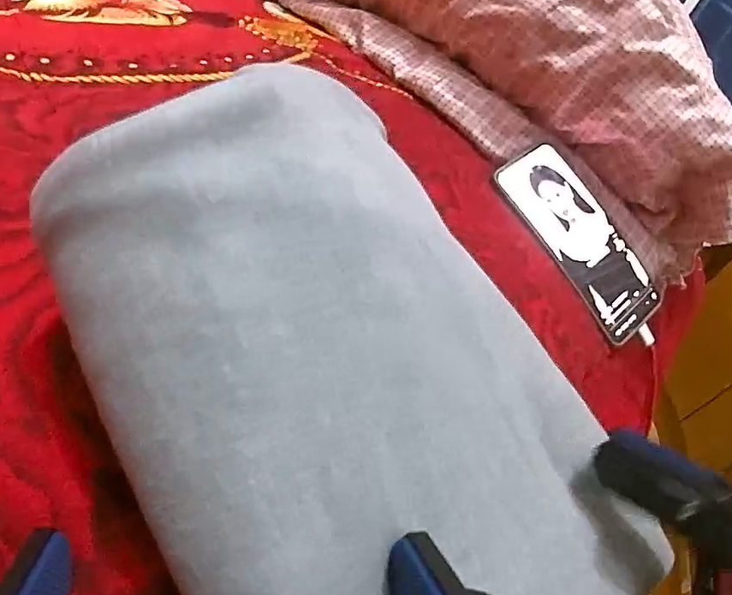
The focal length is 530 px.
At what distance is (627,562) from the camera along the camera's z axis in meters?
0.148

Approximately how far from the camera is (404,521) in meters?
0.113

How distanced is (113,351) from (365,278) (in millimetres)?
63

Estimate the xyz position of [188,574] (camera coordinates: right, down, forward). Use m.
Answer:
(-0.036, 0.059, 0.096)

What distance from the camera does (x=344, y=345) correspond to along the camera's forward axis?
0.122 metres

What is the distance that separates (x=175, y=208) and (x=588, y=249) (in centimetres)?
35.8

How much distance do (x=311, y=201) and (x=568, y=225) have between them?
32.2cm

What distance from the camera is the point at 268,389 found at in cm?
10.7

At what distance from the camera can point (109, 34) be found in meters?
0.275

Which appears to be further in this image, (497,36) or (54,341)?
(497,36)

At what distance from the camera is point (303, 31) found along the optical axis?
0.450 m

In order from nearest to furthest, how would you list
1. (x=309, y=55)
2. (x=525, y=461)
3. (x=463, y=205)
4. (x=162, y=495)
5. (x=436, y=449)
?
(x=162, y=495) < (x=436, y=449) < (x=525, y=461) < (x=463, y=205) < (x=309, y=55)

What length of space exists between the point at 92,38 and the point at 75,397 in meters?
0.249

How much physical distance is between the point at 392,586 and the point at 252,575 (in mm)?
32

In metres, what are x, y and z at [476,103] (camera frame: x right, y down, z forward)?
(0.104, -0.171, 0.436)

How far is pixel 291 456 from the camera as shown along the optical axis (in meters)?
0.104

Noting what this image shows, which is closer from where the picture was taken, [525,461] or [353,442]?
[353,442]

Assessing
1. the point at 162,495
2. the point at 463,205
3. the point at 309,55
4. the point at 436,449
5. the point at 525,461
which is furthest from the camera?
the point at 309,55

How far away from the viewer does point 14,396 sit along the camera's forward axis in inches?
4.39

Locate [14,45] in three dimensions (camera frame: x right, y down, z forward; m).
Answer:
(-0.180, -0.154, 0.222)

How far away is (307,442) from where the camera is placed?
10.7cm

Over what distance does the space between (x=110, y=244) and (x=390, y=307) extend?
0.228 ft
